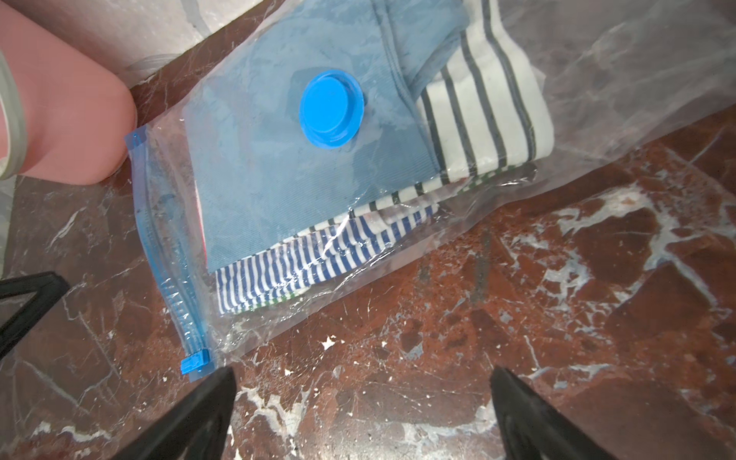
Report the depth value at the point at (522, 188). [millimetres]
About 194 millimetres.

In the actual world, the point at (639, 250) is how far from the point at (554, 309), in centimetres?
About 6.1 centimetres.

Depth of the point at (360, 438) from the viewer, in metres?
About 0.211 metres.

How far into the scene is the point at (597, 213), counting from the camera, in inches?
About 6.9 inches.

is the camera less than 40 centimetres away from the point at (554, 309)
Yes.

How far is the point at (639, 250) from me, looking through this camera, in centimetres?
About 16.5 centimetres.

